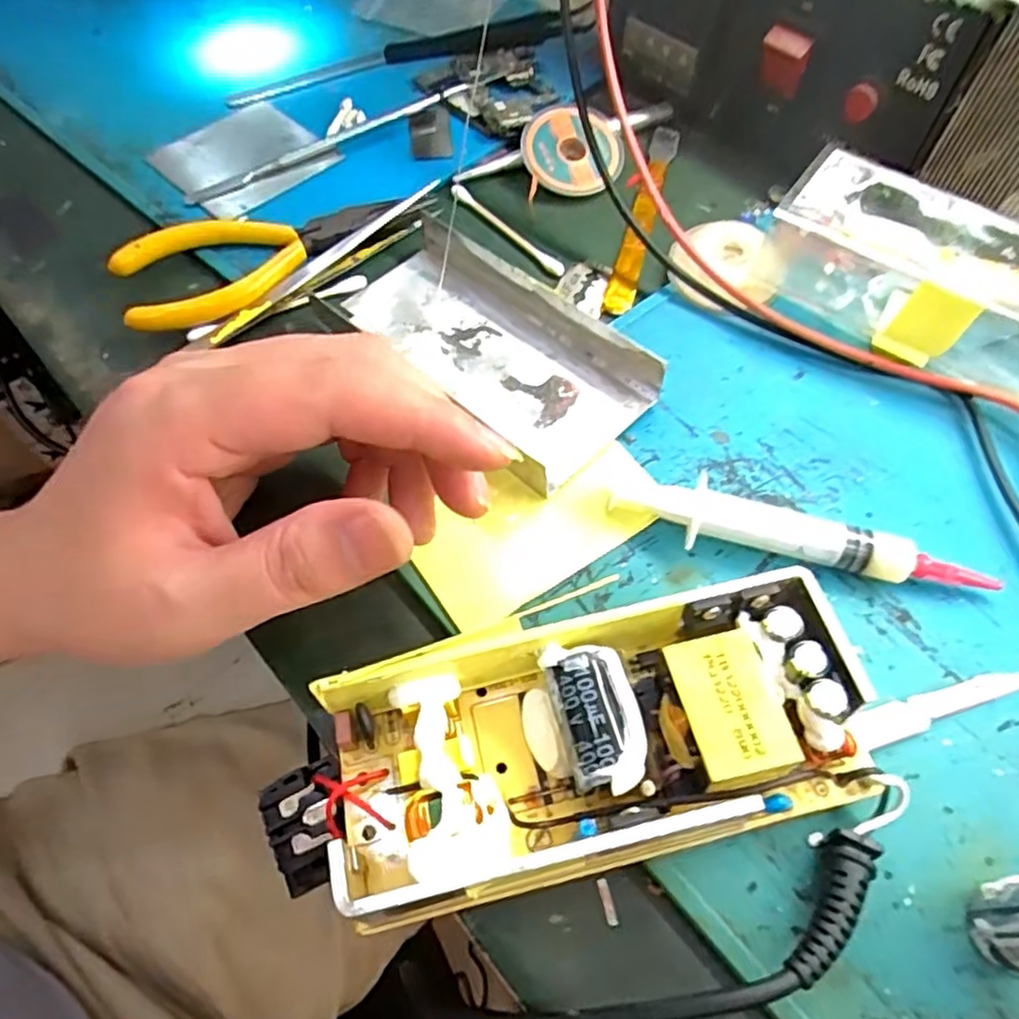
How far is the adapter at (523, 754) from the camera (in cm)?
17.5
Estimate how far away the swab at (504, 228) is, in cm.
29.3
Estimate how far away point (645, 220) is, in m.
0.293
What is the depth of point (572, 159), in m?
0.297
